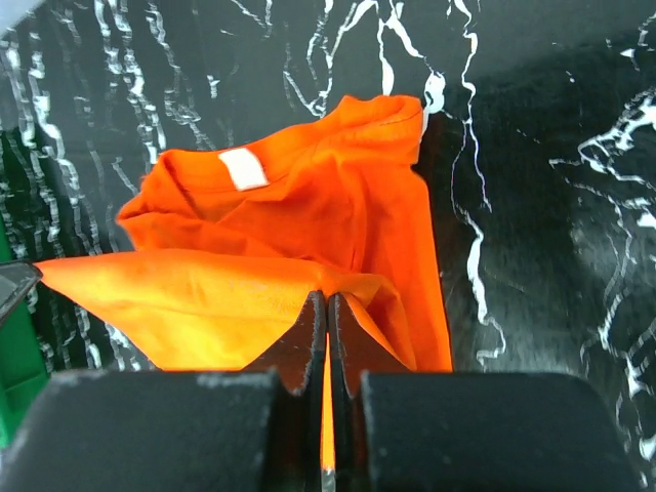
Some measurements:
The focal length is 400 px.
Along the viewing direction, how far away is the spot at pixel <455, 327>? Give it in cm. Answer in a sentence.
Seen from the camera, the spot at pixel <455, 327> lies at a depth of 23.5cm.
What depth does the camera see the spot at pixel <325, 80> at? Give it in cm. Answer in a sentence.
The camera sees the spot at pixel <325, 80> at a depth of 24.4cm.
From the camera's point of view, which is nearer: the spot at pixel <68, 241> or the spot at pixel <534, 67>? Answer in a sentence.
Between the spot at pixel <68, 241> and the spot at pixel <534, 67>, the lens is nearest to the spot at pixel <534, 67>.
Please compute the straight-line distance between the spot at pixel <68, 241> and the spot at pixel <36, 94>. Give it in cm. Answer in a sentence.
The spot at pixel <68, 241> and the spot at pixel <36, 94> are 14.6cm apart.
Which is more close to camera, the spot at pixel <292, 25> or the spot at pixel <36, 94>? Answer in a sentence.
Out of the spot at pixel <292, 25> and the spot at pixel <36, 94>, closest to the camera is the spot at pixel <292, 25>.
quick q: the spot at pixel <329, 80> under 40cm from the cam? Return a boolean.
True
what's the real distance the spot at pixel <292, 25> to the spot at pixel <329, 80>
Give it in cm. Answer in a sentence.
The 3D distance between the spot at pixel <292, 25> and the spot at pixel <329, 80> comes to 4.4cm.
